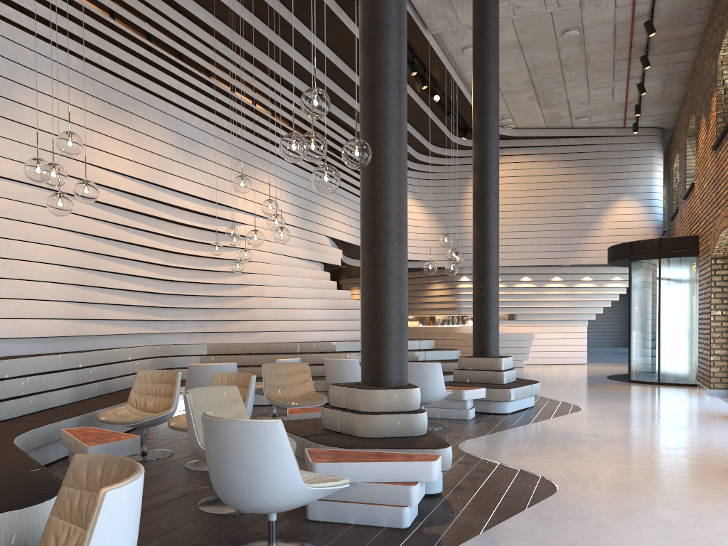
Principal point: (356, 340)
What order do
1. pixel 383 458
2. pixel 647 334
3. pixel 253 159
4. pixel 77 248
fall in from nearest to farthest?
pixel 383 458 → pixel 77 248 → pixel 253 159 → pixel 647 334

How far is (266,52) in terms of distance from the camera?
31.9 ft

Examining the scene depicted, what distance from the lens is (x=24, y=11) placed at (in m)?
5.90

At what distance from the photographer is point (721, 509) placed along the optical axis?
3975 millimetres

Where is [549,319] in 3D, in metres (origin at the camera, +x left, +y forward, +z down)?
(-5.48, 17.77, -0.60)

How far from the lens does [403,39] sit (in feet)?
15.8

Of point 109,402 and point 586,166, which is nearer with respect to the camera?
point 109,402

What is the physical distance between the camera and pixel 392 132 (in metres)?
4.76

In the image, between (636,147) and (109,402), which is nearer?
(109,402)

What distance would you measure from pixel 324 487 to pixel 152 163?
5.69 m

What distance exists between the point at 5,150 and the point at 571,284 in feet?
48.6

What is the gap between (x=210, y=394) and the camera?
438 cm

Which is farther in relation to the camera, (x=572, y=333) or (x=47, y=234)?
(x=572, y=333)

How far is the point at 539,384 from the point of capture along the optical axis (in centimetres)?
889

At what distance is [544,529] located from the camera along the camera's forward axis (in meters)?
3.61

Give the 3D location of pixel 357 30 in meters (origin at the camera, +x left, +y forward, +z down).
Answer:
(-0.01, 9.99, -4.94)

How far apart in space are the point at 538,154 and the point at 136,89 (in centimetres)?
1183

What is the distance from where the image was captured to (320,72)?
10.9 m

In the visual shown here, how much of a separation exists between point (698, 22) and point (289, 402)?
31.1ft

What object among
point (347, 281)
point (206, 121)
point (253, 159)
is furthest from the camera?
point (347, 281)

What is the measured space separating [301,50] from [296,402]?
6364 millimetres

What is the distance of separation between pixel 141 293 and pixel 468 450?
184 inches

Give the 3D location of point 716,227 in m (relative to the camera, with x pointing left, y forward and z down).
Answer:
(-5.50, 9.58, -1.73)
